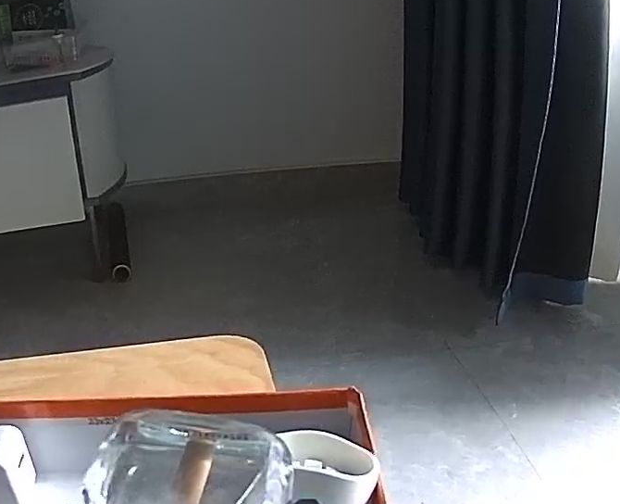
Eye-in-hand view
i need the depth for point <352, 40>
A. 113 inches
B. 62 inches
B
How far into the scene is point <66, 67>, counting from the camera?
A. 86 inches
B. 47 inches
B
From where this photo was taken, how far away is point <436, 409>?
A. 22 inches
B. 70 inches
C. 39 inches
C
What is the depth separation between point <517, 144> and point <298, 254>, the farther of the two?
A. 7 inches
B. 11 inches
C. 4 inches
B
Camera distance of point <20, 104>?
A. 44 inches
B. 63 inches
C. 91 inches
A
